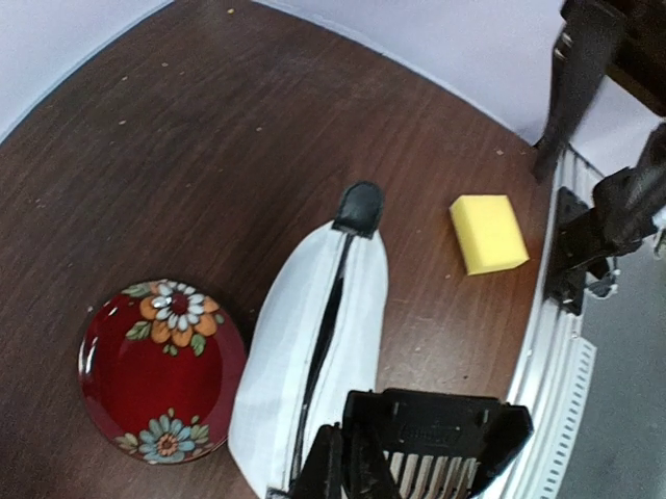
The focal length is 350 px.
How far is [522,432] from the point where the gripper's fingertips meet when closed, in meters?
0.05

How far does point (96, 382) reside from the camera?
238mm

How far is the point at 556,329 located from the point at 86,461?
1.733ft

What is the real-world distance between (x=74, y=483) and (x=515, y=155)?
67.2 centimetres

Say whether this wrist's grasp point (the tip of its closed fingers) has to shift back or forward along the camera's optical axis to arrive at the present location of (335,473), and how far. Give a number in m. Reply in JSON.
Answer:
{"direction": "back", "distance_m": 0.024}

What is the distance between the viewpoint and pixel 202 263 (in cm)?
31.2

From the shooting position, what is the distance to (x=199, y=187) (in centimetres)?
33.8

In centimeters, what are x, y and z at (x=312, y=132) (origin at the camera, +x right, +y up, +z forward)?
(-3.5, 15.0, 39.4)

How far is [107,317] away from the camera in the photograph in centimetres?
25.9

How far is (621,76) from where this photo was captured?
0.12 meters

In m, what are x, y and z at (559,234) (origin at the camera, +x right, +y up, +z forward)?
(0.298, 0.035, 0.419)

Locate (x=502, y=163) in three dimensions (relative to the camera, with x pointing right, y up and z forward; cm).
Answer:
(22.7, 13.7, 45.2)

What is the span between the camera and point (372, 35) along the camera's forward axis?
504 mm

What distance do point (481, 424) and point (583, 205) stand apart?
20.44 inches

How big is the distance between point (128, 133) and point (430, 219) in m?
0.37

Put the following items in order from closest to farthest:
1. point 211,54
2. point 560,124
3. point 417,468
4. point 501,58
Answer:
1. point 417,468
2. point 560,124
3. point 211,54
4. point 501,58

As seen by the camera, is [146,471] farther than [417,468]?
Yes

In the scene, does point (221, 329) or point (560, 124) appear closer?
point (560, 124)

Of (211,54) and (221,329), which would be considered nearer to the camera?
(221,329)

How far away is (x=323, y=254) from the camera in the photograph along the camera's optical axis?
23.1cm

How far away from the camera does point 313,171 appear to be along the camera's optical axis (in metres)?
0.38

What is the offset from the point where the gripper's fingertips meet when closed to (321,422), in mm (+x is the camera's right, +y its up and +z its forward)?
(-15, -53, 119)

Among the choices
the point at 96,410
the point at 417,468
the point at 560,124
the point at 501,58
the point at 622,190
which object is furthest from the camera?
the point at 501,58

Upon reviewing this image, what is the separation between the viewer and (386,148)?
0.41m

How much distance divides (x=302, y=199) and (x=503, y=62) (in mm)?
396

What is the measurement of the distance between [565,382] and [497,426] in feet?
1.20

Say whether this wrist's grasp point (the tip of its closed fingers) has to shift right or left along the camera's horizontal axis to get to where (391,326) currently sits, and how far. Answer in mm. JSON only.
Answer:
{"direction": "right", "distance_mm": 46}
